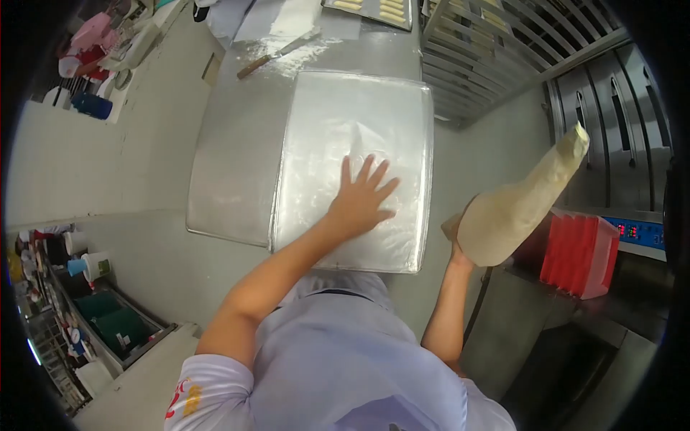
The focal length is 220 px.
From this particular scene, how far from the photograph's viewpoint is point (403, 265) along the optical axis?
0.475 metres

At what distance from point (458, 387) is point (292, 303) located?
32.9 cm

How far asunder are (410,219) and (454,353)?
308 mm

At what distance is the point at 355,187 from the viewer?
43.4 centimetres

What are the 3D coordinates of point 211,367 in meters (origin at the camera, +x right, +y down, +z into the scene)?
(-0.151, 0.170, 0.175)

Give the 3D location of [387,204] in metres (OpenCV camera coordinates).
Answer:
(0.093, -0.029, 0.467)

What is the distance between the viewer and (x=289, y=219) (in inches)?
17.95

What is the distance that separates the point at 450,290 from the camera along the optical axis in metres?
0.394

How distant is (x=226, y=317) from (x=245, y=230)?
1.305ft

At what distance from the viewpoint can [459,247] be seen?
0.388 metres

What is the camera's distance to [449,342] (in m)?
0.354

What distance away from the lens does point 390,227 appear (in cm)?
47.4

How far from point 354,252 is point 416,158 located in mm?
253

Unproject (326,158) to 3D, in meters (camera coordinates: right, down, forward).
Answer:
(-0.037, -0.128, 0.459)

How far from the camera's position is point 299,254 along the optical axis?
36.1 centimetres

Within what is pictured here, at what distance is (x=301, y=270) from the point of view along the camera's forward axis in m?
0.369
